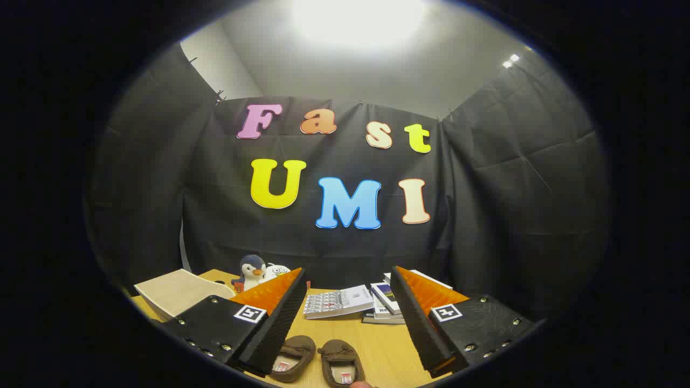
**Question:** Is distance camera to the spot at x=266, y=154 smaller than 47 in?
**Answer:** Yes.

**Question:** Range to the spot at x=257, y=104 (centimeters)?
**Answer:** 81 cm.

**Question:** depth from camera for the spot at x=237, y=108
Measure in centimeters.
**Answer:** 78 cm.

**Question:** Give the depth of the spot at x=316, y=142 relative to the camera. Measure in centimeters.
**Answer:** 89 cm.

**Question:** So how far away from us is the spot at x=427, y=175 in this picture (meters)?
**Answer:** 0.97 m.

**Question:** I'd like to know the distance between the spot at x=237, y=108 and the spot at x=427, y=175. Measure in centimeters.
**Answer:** 130 cm.

